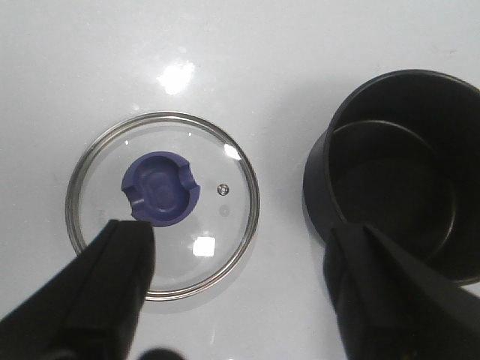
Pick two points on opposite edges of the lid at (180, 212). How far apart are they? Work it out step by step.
True span ≈ 17.4 cm
Endpoints: (86, 150), (243, 253)
Apparent span = √((243 - 86)² + (253 - 150)²) = 188 px
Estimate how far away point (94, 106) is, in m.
0.362
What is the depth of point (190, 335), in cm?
31.4
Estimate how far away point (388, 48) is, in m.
0.416
